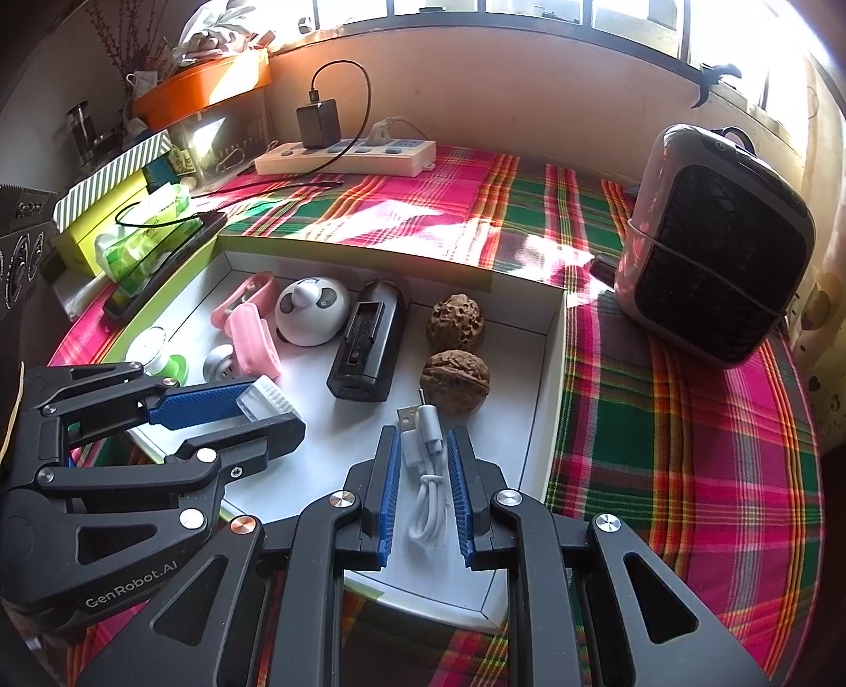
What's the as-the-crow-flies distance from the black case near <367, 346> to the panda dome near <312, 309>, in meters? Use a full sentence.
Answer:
From the black case near <367, 346> to the panda dome near <312, 309> it is 0.044 meters.
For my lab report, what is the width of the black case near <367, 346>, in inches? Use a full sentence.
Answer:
From the image, the width of the black case near <367, 346> is estimated at 1.1 inches.
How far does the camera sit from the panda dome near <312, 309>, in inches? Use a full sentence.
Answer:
Relative to the camera, the panda dome near <312, 309> sits at a depth of 6.5 inches.
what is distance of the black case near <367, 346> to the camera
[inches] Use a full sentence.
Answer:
The z-distance from the camera to the black case near <367, 346> is 5.7 inches.
